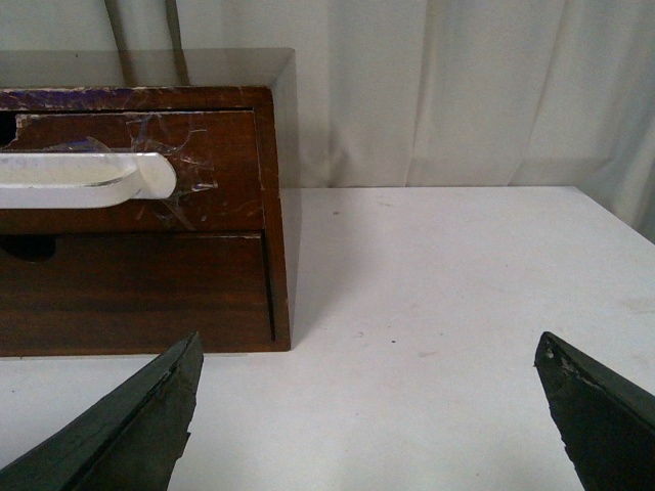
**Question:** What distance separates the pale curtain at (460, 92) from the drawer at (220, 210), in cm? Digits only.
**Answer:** 42.8

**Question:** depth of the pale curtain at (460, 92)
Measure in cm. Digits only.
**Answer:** 55.8

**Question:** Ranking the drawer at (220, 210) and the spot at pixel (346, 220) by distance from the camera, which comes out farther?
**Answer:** spot at pixel (346, 220)

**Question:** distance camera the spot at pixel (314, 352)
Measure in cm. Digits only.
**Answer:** 34.9

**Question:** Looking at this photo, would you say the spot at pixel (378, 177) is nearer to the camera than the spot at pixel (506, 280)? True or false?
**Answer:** false

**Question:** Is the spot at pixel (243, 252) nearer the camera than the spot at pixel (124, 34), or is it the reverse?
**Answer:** spot at pixel (243, 252)

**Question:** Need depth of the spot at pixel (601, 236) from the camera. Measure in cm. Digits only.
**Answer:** 52.2

